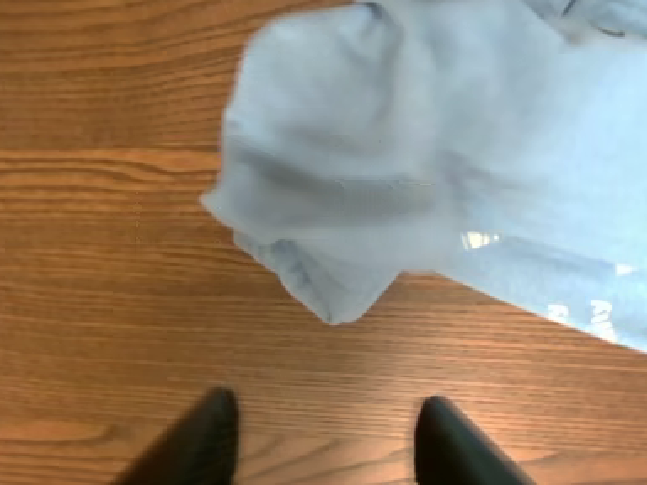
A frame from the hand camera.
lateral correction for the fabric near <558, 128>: right
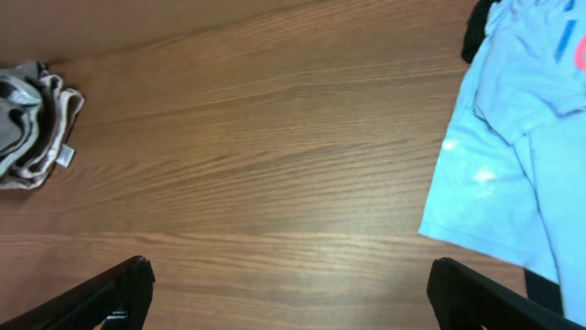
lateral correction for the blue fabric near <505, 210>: right
